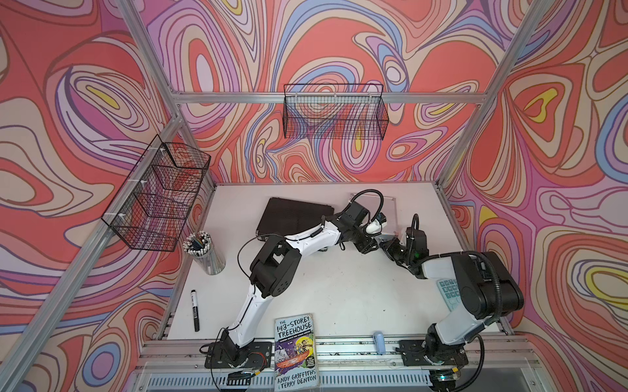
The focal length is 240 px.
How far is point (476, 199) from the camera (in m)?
0.99
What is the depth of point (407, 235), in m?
0.79
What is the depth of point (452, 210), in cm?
117.5
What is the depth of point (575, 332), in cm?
62.1
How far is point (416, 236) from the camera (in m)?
0.76
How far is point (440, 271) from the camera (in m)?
0.63
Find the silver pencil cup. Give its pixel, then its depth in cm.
(202, 250), 79.0 cm
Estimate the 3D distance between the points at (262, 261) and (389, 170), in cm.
86.8
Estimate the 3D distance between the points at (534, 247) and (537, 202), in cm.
13.7
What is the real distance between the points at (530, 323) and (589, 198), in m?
0.42
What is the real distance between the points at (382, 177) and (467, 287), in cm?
81.4
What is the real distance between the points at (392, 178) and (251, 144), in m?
0.72
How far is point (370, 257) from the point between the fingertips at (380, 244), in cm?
6.9
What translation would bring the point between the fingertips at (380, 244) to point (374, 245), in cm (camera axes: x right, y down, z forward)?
-6.2, -2.1, -15.2
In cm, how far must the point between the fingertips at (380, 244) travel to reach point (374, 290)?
19.1
